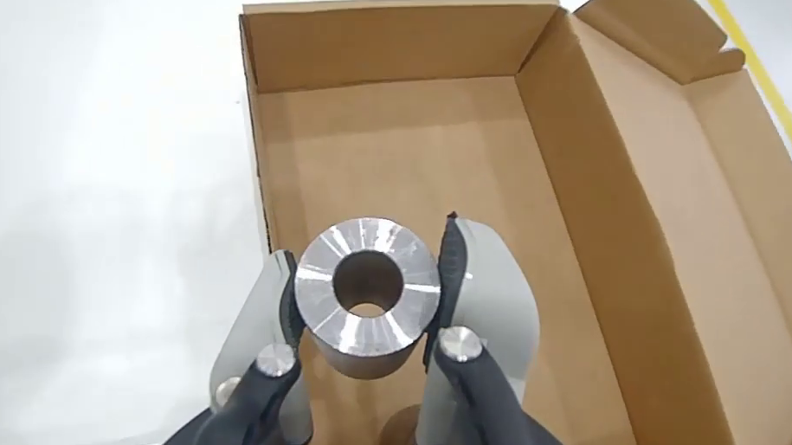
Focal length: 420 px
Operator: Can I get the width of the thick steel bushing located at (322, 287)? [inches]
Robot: I'd say 1.5 inches.
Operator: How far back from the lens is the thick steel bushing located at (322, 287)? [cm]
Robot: Somewhere near 11.1 centimetres.
